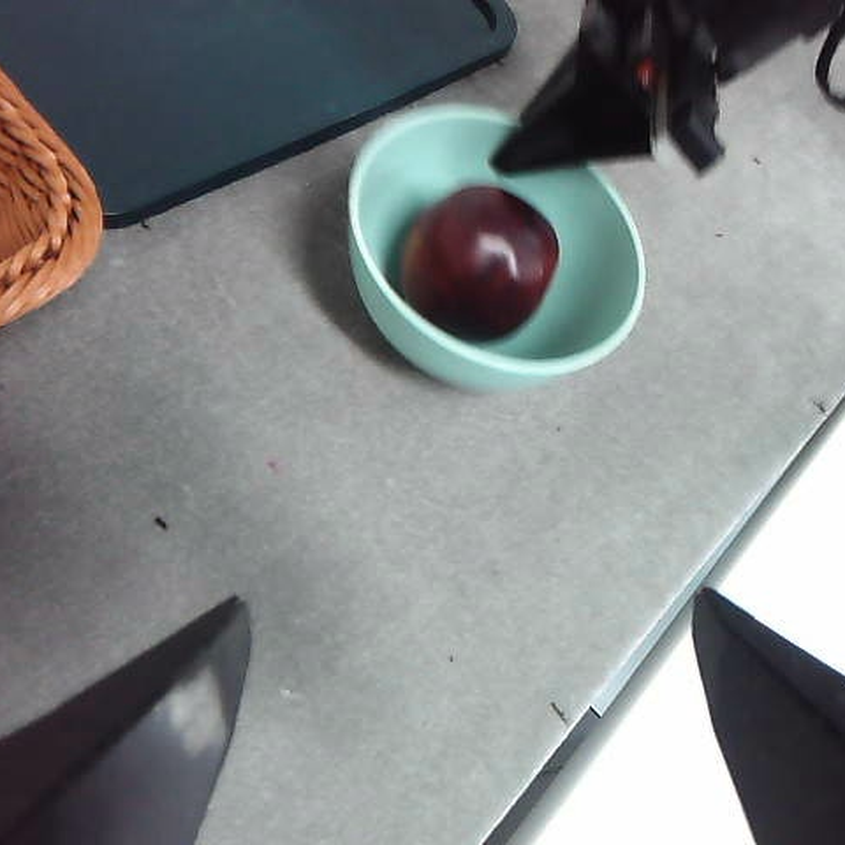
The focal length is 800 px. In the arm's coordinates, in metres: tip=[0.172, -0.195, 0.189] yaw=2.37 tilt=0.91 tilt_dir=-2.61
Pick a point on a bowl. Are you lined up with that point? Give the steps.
Bowl: at (594, 337)
Where the gripper would land, going straight down: (317, 752)
Offset right in the picture ≈ 0.091 m
Offset up in the picture ≈ 0.154 m
Picture right, in the arm's axes = (cos(yaw), sin(yaw)) = (cos(2.37), sin(2.37)) = (-0.717, 0.697)
Picture up, in the arm's axes = (-sin(yaw), cos(yaw)) = (-0.697, -0.717)
Move = offset right · picture right + offset up · picture up = 0.091 · (-0.717, 0.697) + 0.154 · (-0.697, -0.717) = (-0.173, -0.047) m
New position = tip + move = (0.172, -0.195) + (-0.173, -0.047) = (-0.001, -0.242) m
Distance to move = √((-0.173)² + (-0.047)²) = 0.179 m
Lined up (within 0.02 m)? 0.179 ≥ 0.02, so no
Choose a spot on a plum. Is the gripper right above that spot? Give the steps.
Plum: at (483, 263)
Where the gripper would land, going straight down: (317, 752)
Offset right in the picture ≈ 0.041 m
Offset up in the picture ≈ 0.172 m
Picture right, in the arm's axes = (cos(yaw), sin(yaw)) = (cos(2.37), sin(2.37)) = (-0.717, 0.697)
Picture up, in the arm's axes = (-sin(yaw), cos(yaw)) = (-0.697, -0.717)
Move = offset right · picture right + offset up · picture up = 0.041 · (-0.717, 0.697) + 0.172 · (-0.697, -0.717) = (-0.149, -0.095) m
New position = tip + move = (0.172, -0.195) + (-0.149, -0.095) = (0.023, -0.290) m
Distance to move = √((-0.149)² + (-0.095)²) = 0.177 m
Lined up (within 0.02 m)? 0.177 ≥ 0.02, so no
